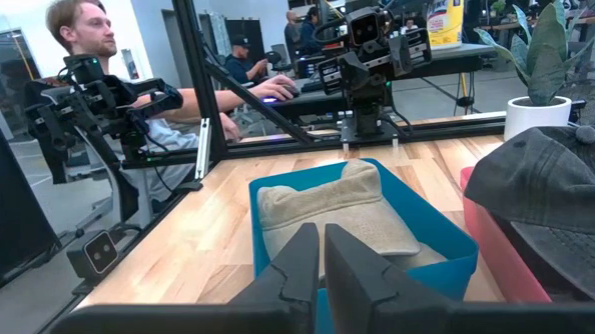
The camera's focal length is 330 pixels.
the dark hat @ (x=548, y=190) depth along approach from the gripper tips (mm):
158
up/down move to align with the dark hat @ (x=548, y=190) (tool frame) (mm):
down by 48
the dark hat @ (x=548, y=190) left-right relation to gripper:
right
